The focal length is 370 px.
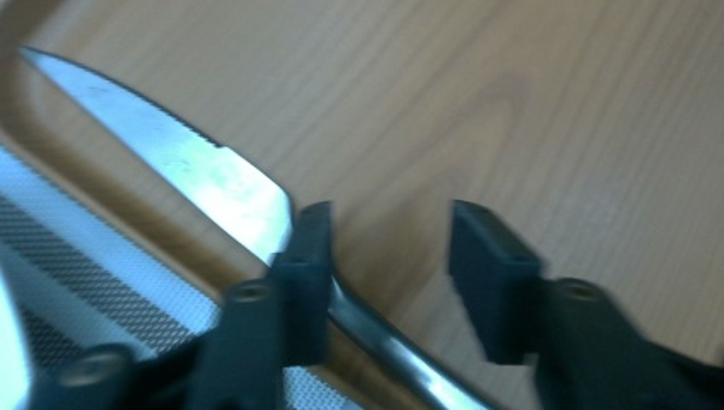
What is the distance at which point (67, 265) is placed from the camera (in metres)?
0.118

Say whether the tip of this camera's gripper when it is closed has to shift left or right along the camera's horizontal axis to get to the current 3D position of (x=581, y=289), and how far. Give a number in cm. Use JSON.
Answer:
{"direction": "right", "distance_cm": 3.1}

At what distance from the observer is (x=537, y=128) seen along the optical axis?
4.93 inches

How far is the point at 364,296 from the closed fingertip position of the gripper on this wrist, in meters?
0.023

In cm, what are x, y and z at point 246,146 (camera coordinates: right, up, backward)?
(-3.7, 1.9, -12.0)

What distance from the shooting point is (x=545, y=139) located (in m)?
0.125

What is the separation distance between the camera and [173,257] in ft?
0.351

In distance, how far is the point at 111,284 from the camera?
118 mm

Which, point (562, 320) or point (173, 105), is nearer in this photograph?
point (562, 320)

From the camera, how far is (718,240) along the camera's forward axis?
124 mm

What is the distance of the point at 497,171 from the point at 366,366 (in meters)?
0.075

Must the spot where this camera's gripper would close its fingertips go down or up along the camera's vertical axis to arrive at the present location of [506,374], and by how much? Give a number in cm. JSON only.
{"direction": "down", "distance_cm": 4.6}

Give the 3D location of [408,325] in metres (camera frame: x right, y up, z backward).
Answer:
(0.015, -0.038, -0.116)

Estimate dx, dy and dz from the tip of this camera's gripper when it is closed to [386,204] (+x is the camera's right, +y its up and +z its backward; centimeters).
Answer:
(-0.2, 0.8, -0.6)

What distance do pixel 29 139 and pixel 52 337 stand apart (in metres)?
0.062

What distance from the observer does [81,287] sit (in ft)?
0.384

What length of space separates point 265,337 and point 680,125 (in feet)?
0.498

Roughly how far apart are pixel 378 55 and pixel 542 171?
0.068 meters

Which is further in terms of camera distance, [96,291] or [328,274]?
[96,291]

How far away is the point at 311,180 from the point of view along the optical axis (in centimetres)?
12.0

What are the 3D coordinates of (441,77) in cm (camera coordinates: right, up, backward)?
(2.7, 4.3, -12.5)

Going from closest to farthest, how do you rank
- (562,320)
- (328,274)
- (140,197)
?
(562,320)
(328,274)
(140,197)

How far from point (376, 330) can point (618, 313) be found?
6.7 cm

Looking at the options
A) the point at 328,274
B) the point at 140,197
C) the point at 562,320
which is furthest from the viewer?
the point at 140,197

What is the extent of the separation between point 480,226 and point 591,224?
2.52 inches

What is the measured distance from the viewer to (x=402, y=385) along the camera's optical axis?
0.113m

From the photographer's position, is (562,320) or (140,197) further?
(140,197)
